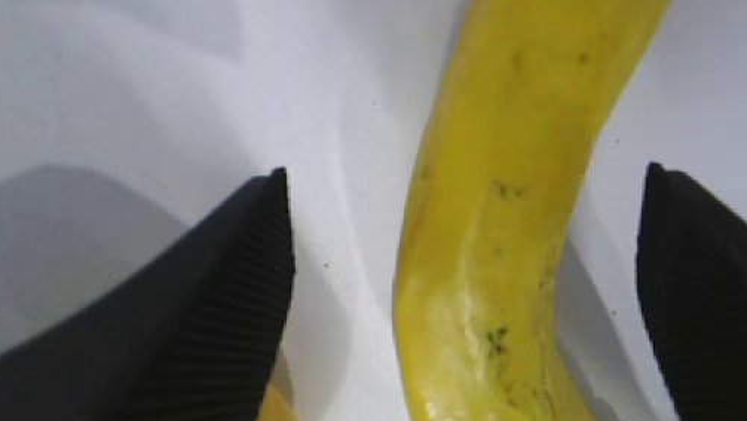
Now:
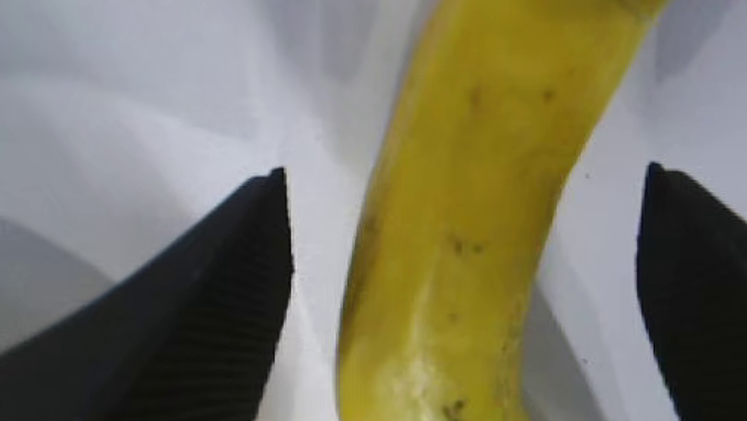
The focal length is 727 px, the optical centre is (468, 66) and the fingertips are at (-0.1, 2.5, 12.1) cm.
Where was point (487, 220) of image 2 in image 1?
[528, 168]
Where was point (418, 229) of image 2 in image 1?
[466, 175]
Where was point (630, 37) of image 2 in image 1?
[656, 8]
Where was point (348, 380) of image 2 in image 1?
[404, 308]
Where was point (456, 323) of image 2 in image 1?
[500, 257]
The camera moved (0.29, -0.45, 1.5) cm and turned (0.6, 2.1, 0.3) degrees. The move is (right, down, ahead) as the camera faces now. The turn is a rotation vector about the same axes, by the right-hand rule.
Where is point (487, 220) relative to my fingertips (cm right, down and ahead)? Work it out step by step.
In image 1: (528, 168)
Lens distortion: small
Corrected for the turn = (528, 168) rotated by (-0.6, -2.1, -0.3) degrees = (502, 175)
Shift in y = 175 − 220 = -45 px
Pixels from centre = 175 − 66 = 109 px
Depth = (focal length × move down − pixels from centre × move ahead) ÷ shift = (727 × (-0.45) − 109 × 1.5) ÷ (-45) = (-327.15 − 163.5) ÷ (-45) = -490.65 ÷ (-45) = 10.9 cm
Right of the camera = (x − centre x) × depth ÷ focal length = (487 − 468) × 10.9 ÷ 727 = 0.3 cm
Down from the camera = (y − centre y) × depth ÷ focal length = (220 − 66) × 10.9 ÷ 727 = 2.3 cm
From the fingertips = (right, down, depth) − fingertips = (0.3, 2.3, 10.9) − (-0.1, 2.5, 12.1) = (0.4, -0.2, -1.2) cm
Would closing now pinch that exact spot? yes
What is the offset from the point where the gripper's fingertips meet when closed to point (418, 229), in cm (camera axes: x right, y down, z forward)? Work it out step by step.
In image 1: (466, 175)
Lens distortion: small
Corrected for the turn = (466, 175) rotated by (-0.6, -2.1, -0.3) degrees = (440, 183)
Shift in y = 183 − 229 = -46 px
Pixels from centre = 183 − 66 = 117 px
Depth = (focal length × move down − pixels from centre × move ahead) ÷ shift = (727 × (-0.45) − 117 × 1.5) ÷ (-46) = (-327.15 − 175.5) ÷ (-46) = -502.65 ÷ (-46) = 10.9 cm
Right of the camera = (x − centre x) × depth ÷ focal length = (418 − 468) × 10.9 ÷ 727 = -0.7 cm
Down from the camera = (y − centre y) × depth ÷ focal length = (229 − 66) × 10.9 ÷ 727 = 2.4 cm
From the fingertips = (right, down, depth) − fingertips = (-0.7, 2.4, 10.9) − (-0.1, 2.5, 12.1) = (-0.6, -0.1, -1.2) cm
Would closing now pinch that exact spot? yes
